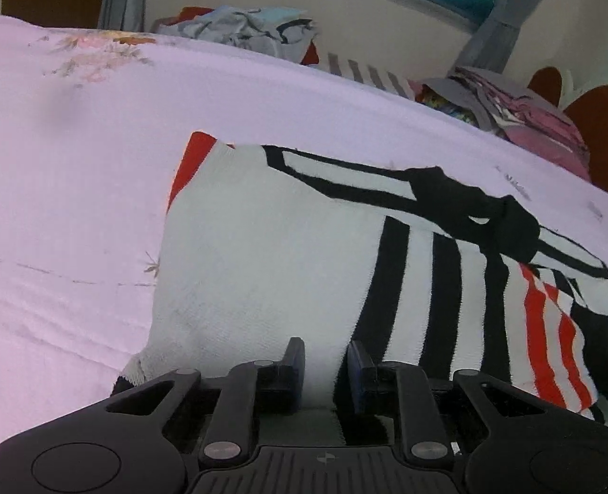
Question: Which is closer to the camera if you compare the spot at [357, 42] and the spot at [197, 353]?
1) the spot at [357, 42]
2) the spot at [197, 353]
Answer: 2) the spot at [197, 353]

Question: Of the spot at [519, 6] and the spot at [342, 146], which has the smaller depth?
1) the spot at [519, 6]
2) the spot at [342, 146]
Answer: 2) the spot at [342, 146]

Question: Who's farther from the camera here, the spot at [458, 244] or the spot at [228, 80]?
1) the spot at [458, 244]
2) the spot at [228, 80]
Answer: 2) the spot at [228, 80]

Question: Give me the depth of the spot at [440, 354].
1) 45.5 inches
2) 12.3 inches
3) 23.7 inches
4) 6.4 inches
Answer: 4) 6.4 inches

Question: What's the as-the-crow-flies distance from the spot at [458, 244] to the spot at [197, 353]?
1) 2.0 inches
2) 13.5 inches
3) 7.1 inches
4) 3.7 inches
Answer: 3) 7.1 inches

